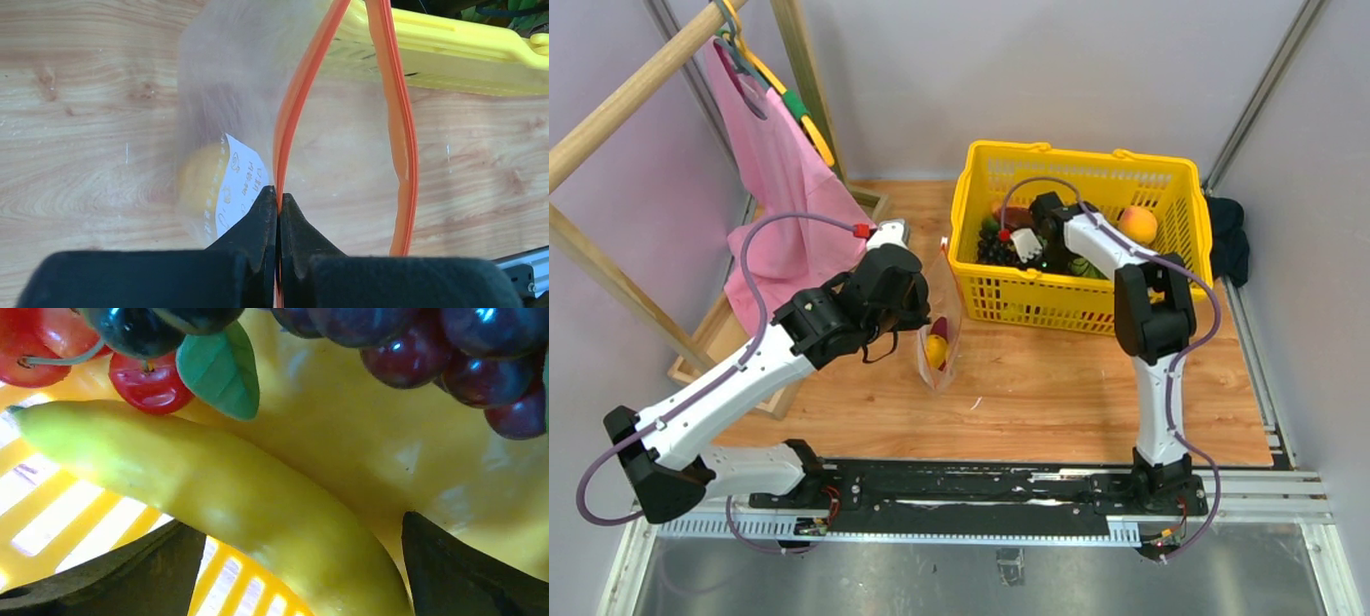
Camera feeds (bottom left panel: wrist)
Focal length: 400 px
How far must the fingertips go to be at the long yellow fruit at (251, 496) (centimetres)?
About 3.9 centimetres

